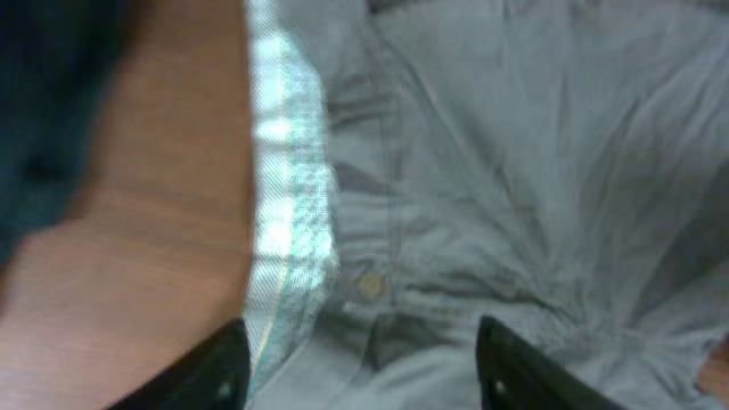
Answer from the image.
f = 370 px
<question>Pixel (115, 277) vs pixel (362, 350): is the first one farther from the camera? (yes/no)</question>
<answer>no</answer>
